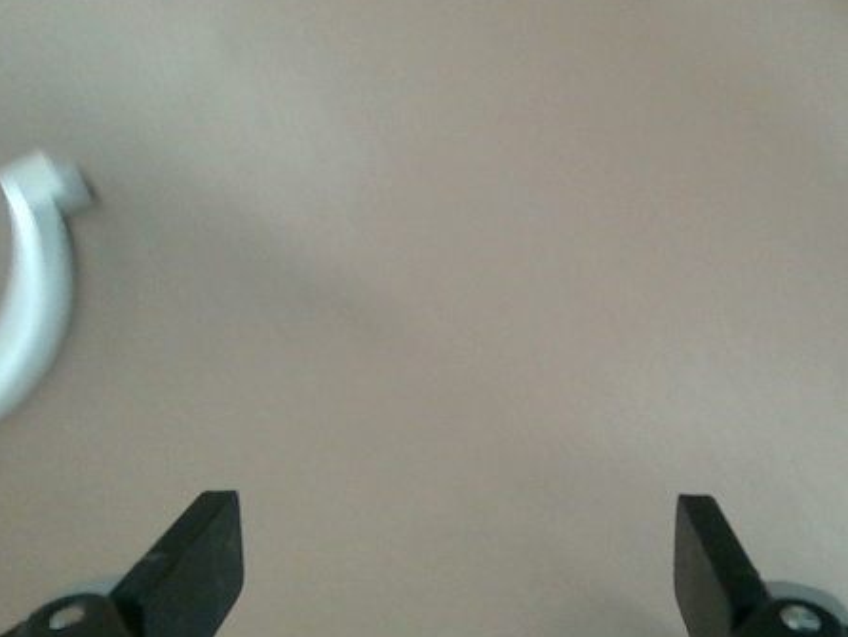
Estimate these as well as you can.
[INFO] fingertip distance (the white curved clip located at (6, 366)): 29 cm
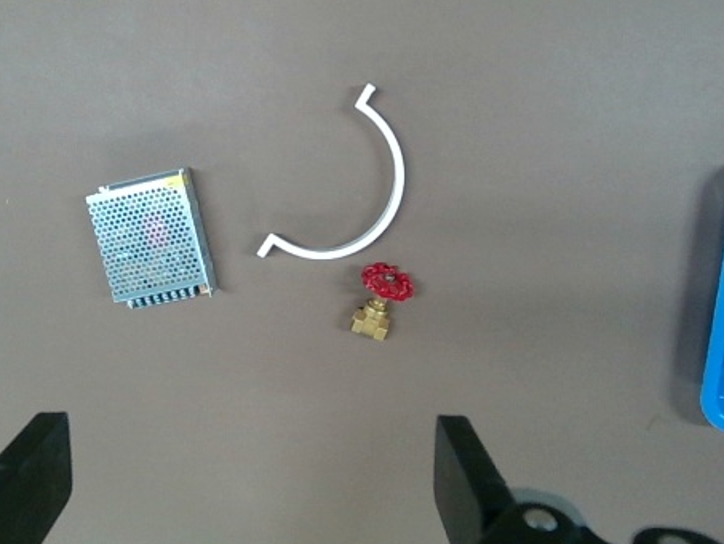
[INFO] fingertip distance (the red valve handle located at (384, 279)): 45 cm
